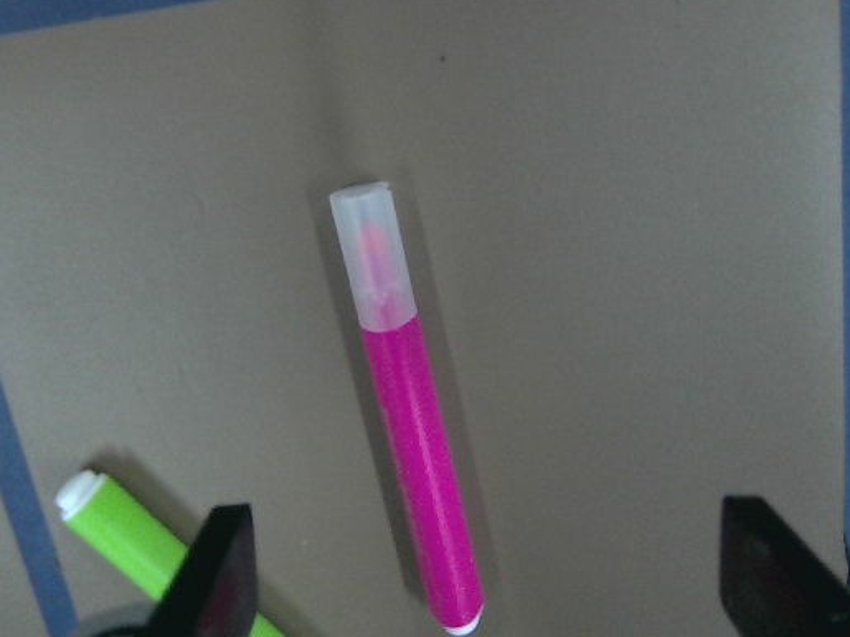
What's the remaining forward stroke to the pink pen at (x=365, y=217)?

The pink pen at (x=365, y=217) is 0.030 m ahead.

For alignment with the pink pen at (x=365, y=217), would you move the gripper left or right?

Going by the photo, left.

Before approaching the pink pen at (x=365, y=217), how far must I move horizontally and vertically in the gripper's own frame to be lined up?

It's 0.026 m to the left and 0.060 m up in the gripper's frame.

